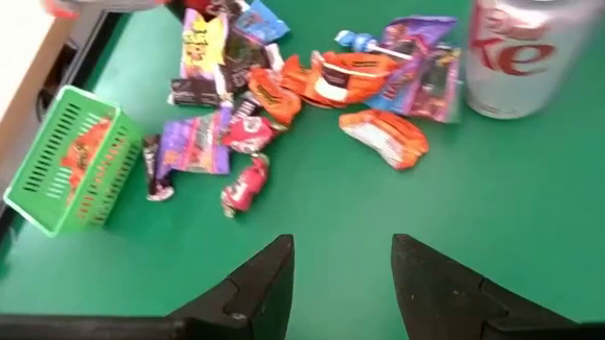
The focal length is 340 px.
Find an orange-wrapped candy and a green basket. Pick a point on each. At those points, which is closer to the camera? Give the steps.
Orange-wrapped candy: pixel (388, 134), depth ≈ 27.6 cm
Green basket: pixel (38, 192), depth ≈ 40.5 cm
Comparison: 27.6 < 40.5
Closer to the camera: orange-wrapped candy
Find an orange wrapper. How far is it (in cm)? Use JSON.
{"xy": [279, 100], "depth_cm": 32.7}
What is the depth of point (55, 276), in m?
0.404
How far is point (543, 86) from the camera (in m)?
0.213
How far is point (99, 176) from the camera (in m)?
0.362
